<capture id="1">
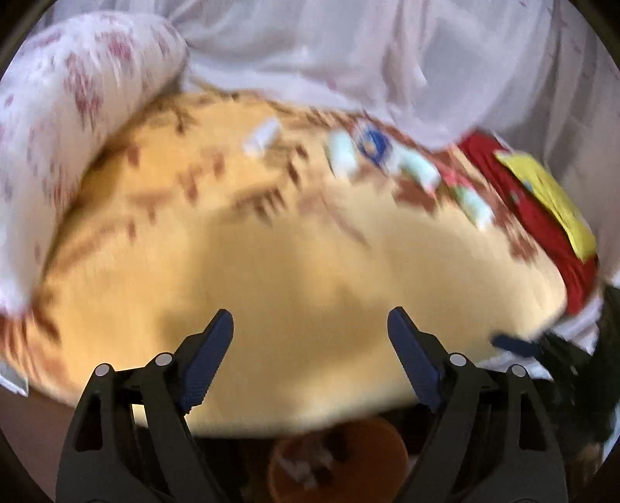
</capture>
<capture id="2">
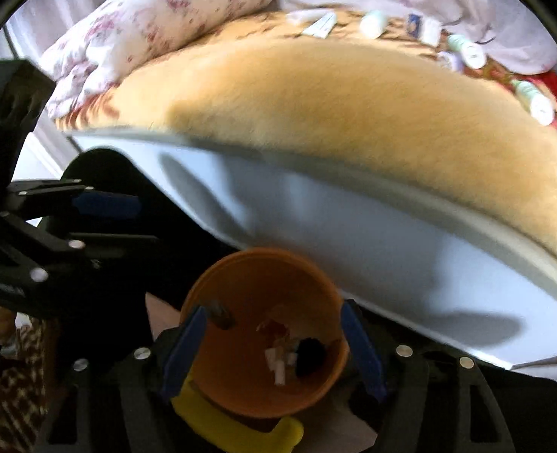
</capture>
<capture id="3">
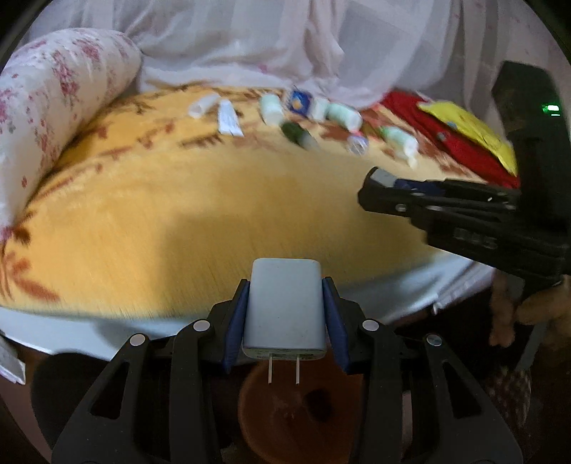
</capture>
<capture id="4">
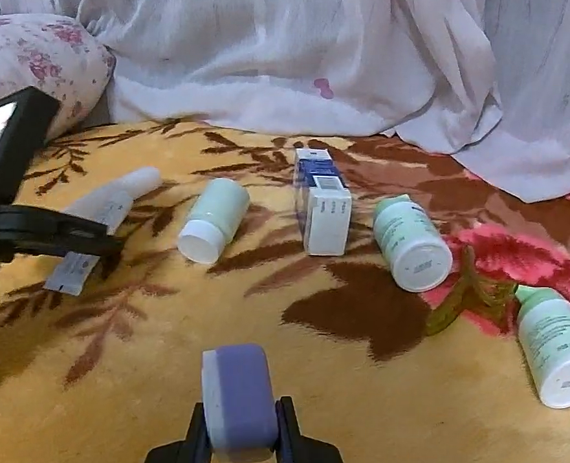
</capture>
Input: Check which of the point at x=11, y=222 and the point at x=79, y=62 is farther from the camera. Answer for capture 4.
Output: point at x=79, y=62
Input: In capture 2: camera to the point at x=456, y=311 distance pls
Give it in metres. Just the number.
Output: 0.26
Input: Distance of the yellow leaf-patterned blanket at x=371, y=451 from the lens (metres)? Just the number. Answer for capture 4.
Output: 0.17
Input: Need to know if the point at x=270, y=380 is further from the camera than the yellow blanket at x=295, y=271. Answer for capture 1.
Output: Nope.
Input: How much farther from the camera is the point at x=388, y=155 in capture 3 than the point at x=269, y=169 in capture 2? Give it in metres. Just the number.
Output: 0.11
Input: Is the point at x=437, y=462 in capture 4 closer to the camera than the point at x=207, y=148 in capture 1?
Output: Yep.
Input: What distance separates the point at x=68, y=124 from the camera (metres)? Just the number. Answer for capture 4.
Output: 0.62
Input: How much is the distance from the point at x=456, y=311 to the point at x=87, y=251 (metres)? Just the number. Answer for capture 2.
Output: 0.42
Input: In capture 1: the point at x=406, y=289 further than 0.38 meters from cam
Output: Nope.
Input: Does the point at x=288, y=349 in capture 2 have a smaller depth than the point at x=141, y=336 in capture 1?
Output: Nope.
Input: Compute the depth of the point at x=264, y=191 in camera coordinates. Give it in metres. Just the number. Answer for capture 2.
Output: 0.29
